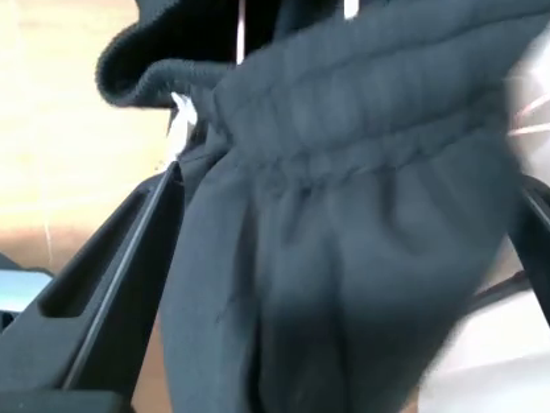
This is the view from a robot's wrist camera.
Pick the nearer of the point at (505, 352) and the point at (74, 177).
the point at (505, 352)

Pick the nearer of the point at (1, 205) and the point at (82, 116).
the point at (1, 205)

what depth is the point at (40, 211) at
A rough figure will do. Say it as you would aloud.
one hundred eleven centimetres

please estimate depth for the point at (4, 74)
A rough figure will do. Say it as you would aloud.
one hundred twenty-five centimetres

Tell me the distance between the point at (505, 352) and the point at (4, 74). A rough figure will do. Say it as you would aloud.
one hundred forty-eight centimetres

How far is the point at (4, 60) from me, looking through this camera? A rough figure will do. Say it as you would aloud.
one hundred twenty-seven centimetres

